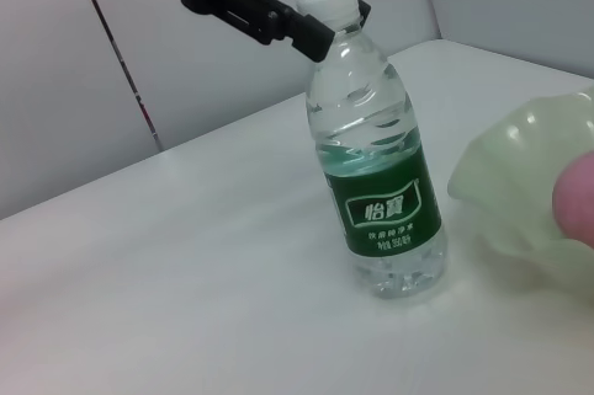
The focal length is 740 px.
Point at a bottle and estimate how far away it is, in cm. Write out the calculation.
Pixel: (361, 117)
Edge pixels: (319, 154), (417, 127)
Size in the image = sqrt((417 - 319)^2 + (154 - 127)^2) = 102 px
Real size: about 5.8 cm
Depth = focal length * real size / size in the image = 740 * 5.8 / 102 = 42.1 cm
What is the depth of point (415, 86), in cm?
77.9
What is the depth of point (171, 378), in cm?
44.6
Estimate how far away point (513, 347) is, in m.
0.389
